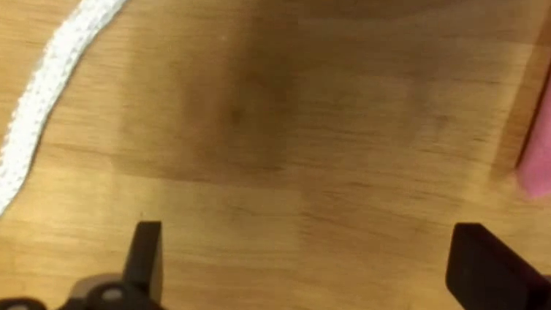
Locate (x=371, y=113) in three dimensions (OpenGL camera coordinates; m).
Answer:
(0.042, 0.018, -0.245)

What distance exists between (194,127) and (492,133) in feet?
0.443

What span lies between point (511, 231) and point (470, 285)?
5.33 inches

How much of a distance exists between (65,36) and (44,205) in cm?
7.7

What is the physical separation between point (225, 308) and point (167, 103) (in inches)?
4.19

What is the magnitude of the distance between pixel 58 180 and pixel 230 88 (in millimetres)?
87

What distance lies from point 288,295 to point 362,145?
0.082 metres

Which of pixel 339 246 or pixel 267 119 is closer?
pixel 267 119

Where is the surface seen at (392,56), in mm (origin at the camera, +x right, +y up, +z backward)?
(49, 42, -239)

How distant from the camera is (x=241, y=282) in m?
0.259

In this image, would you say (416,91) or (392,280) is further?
(392,280)

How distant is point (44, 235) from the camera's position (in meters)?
0.234

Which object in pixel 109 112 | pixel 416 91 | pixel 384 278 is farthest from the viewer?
pixel 384 278

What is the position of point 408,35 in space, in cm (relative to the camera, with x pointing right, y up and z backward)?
(5.5, 5.1, -23.8)

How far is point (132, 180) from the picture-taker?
234 mm

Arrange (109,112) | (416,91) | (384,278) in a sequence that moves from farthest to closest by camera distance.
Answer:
(384,278) > (416,91) > (109,112)

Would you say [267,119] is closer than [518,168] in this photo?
Yes

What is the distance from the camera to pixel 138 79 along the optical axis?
222mm

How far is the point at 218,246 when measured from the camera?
0.251m

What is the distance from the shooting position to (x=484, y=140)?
25.9 cm

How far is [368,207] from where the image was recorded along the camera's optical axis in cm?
25.9

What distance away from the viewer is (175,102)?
22.8cm

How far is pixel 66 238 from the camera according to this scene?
237mm
